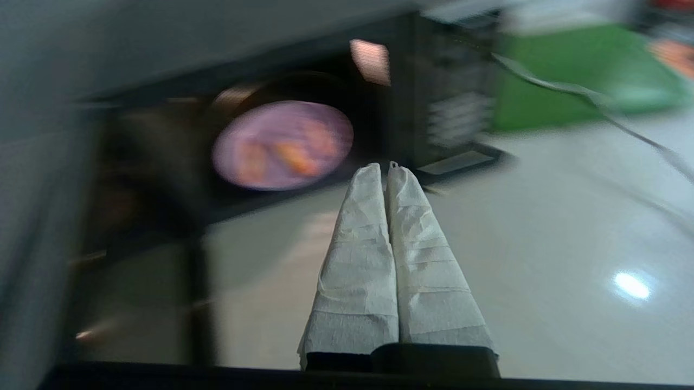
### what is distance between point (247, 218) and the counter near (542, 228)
44.9 centimeters

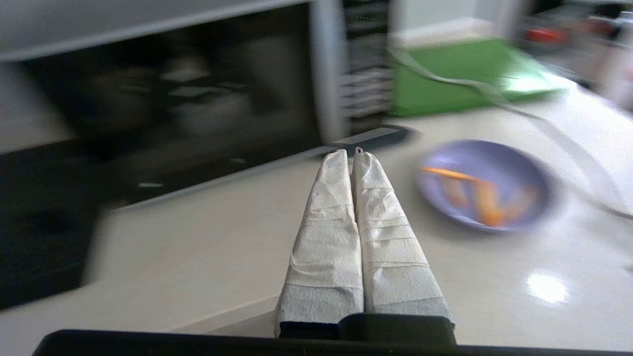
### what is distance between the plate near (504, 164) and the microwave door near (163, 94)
52.0 centimeters

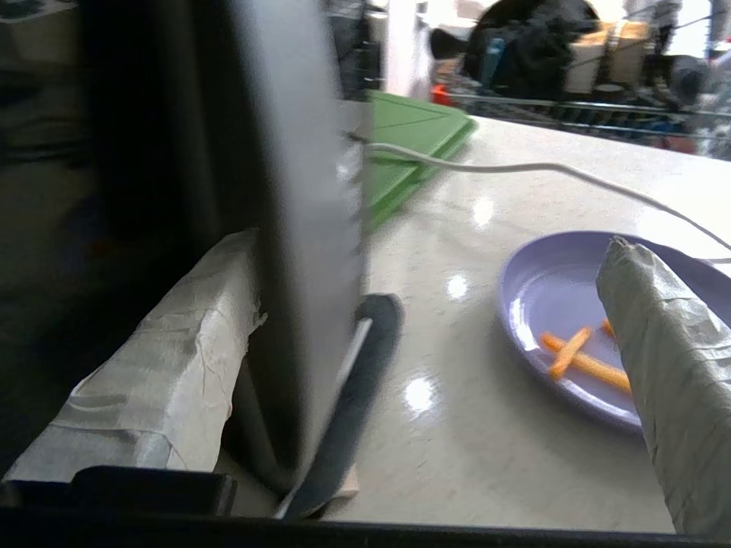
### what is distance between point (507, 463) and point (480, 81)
81.8 centimeters

